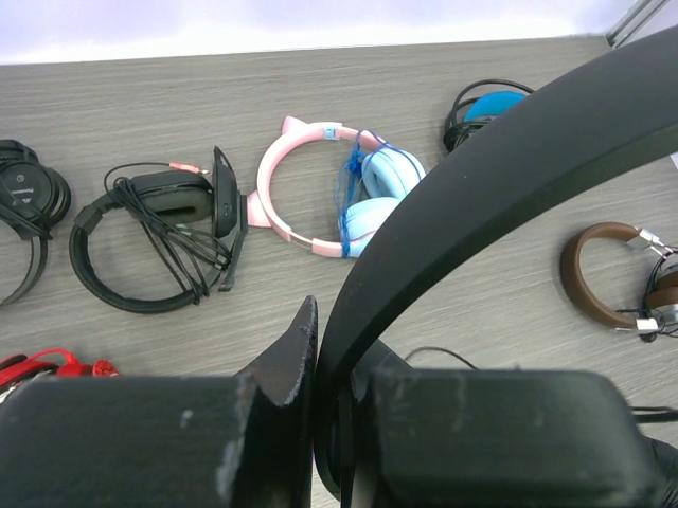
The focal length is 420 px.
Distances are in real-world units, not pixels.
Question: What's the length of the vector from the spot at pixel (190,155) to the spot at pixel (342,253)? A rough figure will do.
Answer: 23 cm.

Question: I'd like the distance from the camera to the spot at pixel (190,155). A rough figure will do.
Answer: 52 cm.

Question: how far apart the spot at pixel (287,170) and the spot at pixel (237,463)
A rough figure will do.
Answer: 53 cm.

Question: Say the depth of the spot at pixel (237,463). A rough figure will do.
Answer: 3 cm.

